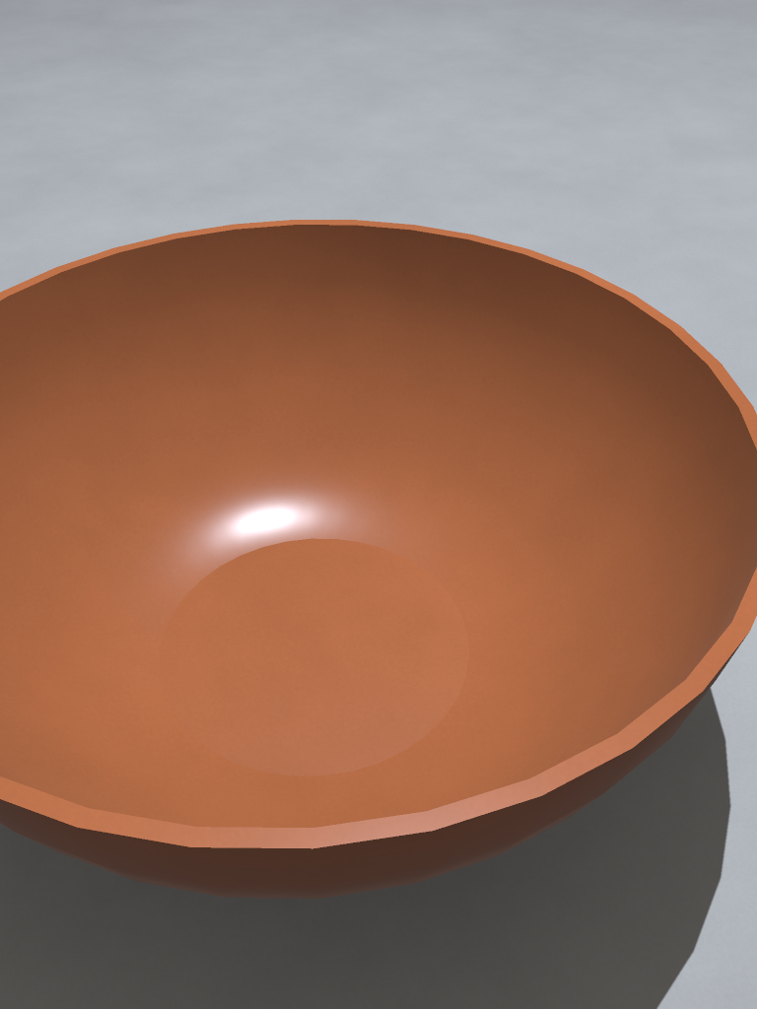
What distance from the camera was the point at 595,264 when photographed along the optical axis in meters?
0.390

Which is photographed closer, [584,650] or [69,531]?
[584,650]

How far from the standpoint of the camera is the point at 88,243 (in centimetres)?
40.3

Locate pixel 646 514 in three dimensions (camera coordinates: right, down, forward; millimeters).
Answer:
(60, 2, 231)

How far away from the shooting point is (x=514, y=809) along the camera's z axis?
0.457ft

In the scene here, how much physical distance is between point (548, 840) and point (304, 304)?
0.150 meters

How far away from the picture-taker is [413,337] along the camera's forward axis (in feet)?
0.904

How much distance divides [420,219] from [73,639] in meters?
0.251

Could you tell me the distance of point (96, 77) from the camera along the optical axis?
1.788 feet

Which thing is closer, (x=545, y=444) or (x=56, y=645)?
(x=56, y=645)

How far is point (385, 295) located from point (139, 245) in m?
0.065

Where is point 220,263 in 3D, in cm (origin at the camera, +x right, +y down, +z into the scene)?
(-4.1, -6.3, 26.8)

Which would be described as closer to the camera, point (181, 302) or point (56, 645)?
point (56, 645)

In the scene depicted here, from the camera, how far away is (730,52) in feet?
1.877

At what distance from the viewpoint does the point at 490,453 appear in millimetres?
268

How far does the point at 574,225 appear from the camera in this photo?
41.4 cm
